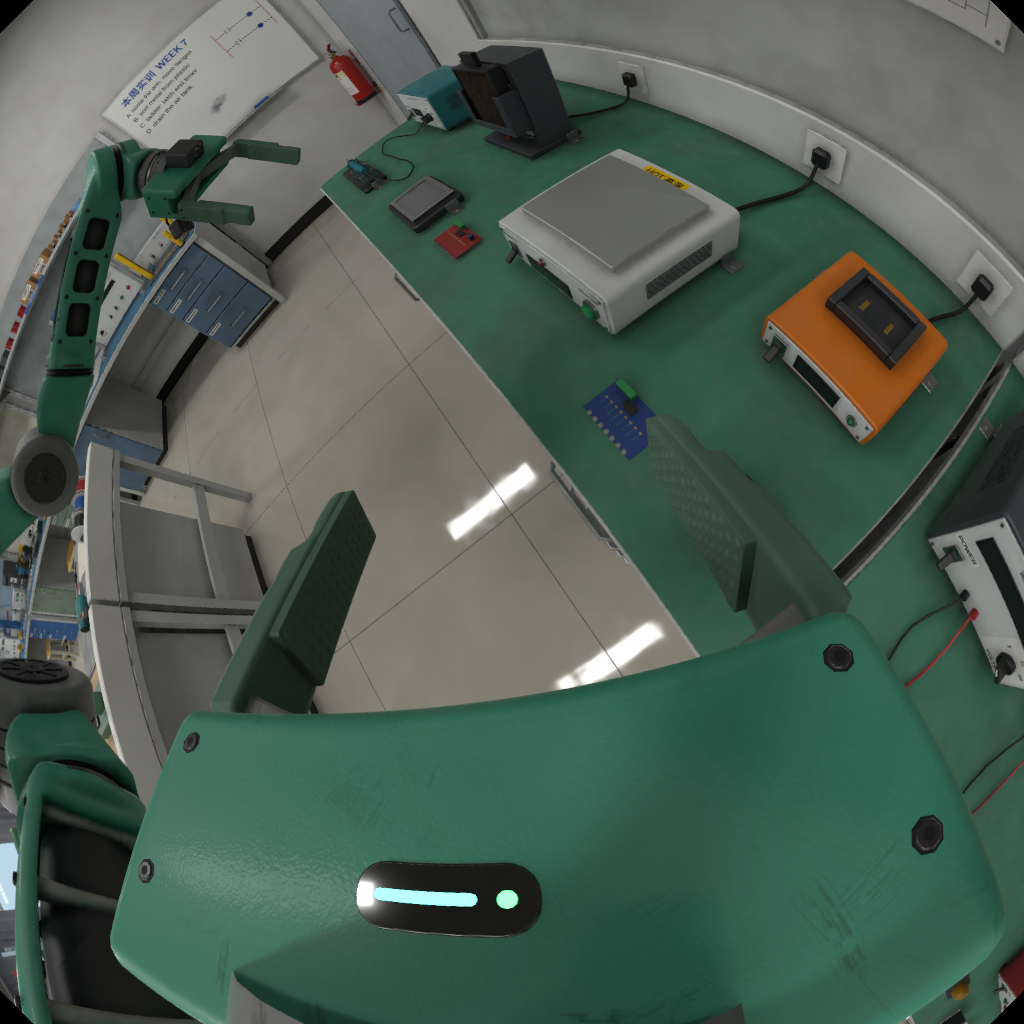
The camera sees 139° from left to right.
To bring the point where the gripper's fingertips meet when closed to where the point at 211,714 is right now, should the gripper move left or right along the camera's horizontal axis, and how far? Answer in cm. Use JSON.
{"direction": "left", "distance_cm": 4.8}

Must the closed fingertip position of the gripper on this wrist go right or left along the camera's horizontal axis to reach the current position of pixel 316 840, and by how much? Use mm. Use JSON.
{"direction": "left", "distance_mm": 19}

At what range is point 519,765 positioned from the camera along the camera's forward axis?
0.130ft

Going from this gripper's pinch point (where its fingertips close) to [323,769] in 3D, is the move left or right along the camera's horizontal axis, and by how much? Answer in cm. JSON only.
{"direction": "left", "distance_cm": 2.0}

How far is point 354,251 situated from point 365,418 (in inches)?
47.65

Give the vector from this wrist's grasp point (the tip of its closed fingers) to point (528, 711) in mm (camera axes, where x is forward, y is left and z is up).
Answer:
(-101, -6, -34)

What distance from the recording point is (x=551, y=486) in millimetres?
1342

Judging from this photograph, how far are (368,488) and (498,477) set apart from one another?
556 mm

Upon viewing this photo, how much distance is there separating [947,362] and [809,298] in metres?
0.252

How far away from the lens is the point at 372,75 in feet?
4.810

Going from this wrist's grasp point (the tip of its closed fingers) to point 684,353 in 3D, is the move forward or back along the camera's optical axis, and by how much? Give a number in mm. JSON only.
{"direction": "forward", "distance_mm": 319}

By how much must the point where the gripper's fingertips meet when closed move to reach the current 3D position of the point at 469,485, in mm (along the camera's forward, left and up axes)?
(1300, 142, 80)

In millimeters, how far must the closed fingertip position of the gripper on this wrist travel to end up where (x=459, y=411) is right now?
1433

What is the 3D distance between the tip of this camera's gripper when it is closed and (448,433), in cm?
141.8

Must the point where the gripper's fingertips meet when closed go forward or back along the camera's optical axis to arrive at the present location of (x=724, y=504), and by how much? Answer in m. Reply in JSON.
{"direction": "back", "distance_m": 0.059}

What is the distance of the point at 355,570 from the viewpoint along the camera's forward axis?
5.29 inches

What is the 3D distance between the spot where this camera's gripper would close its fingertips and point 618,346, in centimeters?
42.7

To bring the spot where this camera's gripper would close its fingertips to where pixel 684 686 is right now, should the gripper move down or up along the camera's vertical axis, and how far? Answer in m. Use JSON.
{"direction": "down", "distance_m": 0.031}

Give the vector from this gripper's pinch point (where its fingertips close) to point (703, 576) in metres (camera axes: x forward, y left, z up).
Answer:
(0.269, -0.208, -0.080)

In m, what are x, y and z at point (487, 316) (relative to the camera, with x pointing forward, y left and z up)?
(0.576, 0.036, 0.288)
